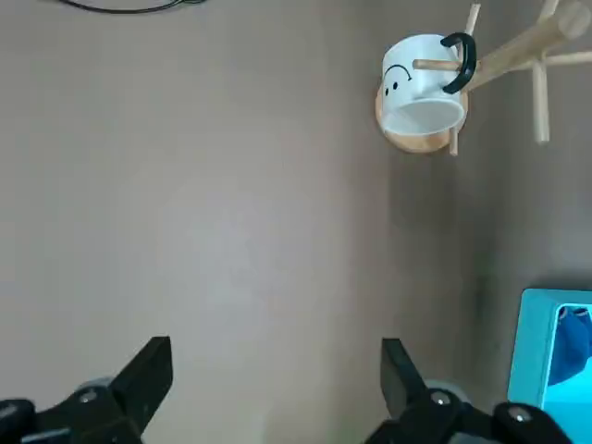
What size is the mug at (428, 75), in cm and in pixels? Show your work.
Physical span ≈ 12.0 cm
Endpoints: (427, 134), (430, 34)
Span in pixels = sqrt((430 - 427)^2 + (134 - 34)^2) = 100 px
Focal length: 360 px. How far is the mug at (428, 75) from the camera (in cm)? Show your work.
Depth = focal length * physical span / span in pixels = 360 * 12.0 / 100 = 43.2 cm
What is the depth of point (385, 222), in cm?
62.7
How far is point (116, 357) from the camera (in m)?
0.662
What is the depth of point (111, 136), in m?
0.606
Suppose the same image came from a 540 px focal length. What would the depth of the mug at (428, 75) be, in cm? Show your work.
Depth = focal length * physical span / span in pixels = 540 * 12.0 / 100 = 64.8 cm
